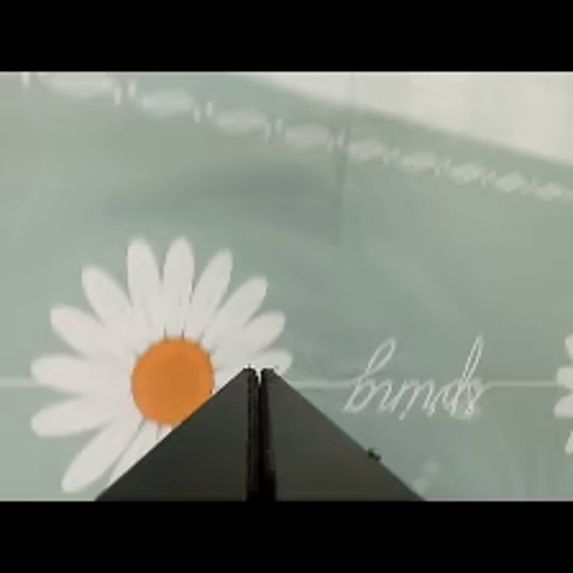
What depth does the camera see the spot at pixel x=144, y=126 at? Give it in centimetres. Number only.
26
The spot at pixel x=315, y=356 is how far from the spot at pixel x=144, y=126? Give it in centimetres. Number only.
13
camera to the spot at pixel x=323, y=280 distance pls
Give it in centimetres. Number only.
30
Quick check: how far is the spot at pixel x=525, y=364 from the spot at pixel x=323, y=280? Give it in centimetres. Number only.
16
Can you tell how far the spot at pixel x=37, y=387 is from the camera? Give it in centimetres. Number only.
24
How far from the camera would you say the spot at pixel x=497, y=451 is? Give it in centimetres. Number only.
37
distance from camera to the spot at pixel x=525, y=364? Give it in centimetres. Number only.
37
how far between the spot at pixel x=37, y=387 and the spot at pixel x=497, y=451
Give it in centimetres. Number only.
27
